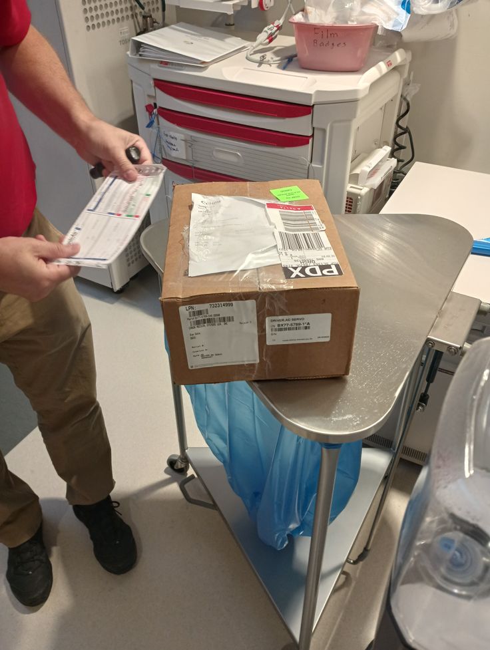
[INFO] depth at the pink plastic bin @ [332, 45]: 1.8 m.
[INFO] the cardboard box @ [255, 306] real width: 0.3 m.
[INFO] depth reading for the blue plastic trash bag @ [268, 461]: 1.5 m.
[INFO] the black shoe @ [30, 571] aperture needed: 0.1 m.
[INFO] the black shoe @ [30, 571]/the white paper document @ [187, 44] farther from lens: The white paper document.
[INFO] longest extent of the white paper document @ [187, 44]: 0.3 m.
[INFO] depth reading for the electrical cord @ [401, 148]: 2.3 m.
